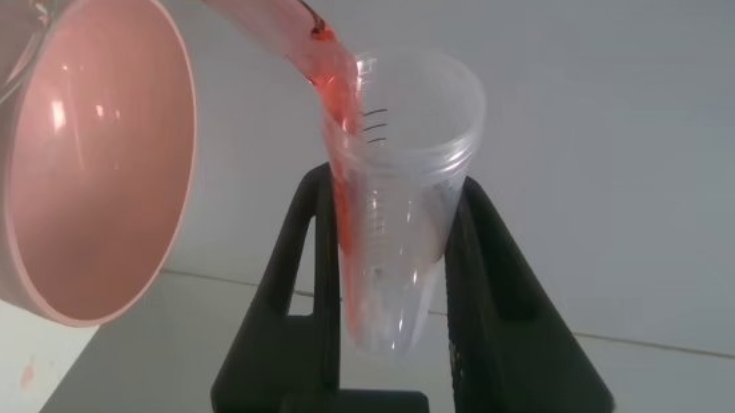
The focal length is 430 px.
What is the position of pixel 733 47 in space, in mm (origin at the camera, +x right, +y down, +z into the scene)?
(214, -93, 257)

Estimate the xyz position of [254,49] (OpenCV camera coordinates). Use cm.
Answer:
(-7.2, -9.9, 27.1)

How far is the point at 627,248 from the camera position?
1.140 ft

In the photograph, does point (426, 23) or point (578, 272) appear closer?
point (426, 23)

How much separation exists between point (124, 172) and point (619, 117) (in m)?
0.309

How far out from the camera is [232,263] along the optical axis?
37.8cm

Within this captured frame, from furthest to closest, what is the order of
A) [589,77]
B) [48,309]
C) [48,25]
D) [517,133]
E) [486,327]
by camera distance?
[517,133], [589,77], [48,309], [48,25], [486,327]

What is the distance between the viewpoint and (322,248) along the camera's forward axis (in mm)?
97

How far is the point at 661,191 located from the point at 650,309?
12.9 centimetres

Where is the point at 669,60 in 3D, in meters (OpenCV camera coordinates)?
(0.182, -0.088, 0.263)

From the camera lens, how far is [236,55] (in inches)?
10.74

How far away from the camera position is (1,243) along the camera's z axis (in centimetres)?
12.7

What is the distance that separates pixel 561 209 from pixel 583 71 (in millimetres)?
105

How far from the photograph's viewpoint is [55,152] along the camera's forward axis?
210mm

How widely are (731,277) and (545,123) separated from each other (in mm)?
222

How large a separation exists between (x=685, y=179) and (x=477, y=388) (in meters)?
0.314

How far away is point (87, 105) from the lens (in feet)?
0.723

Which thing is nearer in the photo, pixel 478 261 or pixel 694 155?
pixel 478 261

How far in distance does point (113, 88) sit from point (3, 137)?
12.0cm

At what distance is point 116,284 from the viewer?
0.691 ft

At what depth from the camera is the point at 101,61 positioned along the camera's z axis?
213 mm

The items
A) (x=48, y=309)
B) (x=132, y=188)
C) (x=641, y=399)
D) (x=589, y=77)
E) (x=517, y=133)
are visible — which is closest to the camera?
(x=48, y=309)
